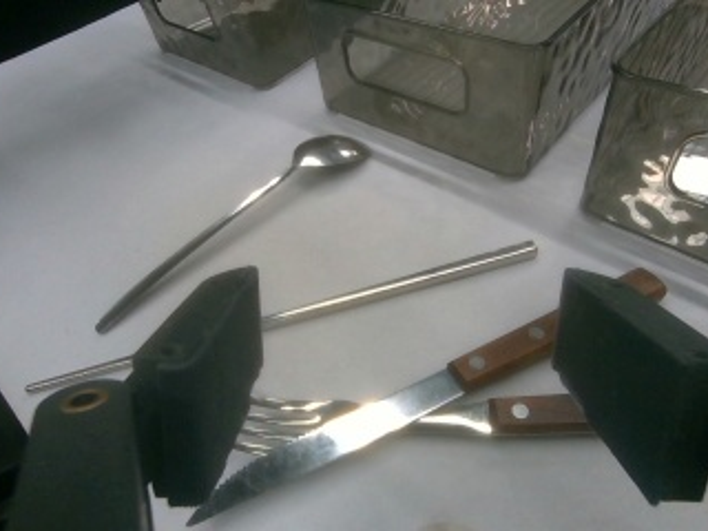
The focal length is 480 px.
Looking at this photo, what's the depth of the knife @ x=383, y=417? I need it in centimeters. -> 17.9cm.
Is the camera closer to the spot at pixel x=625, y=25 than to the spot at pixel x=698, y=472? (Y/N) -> N.
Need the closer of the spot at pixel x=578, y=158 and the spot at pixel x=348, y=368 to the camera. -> The spot at pixel x=348, y=368.
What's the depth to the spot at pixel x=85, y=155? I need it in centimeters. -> 33.7cm.
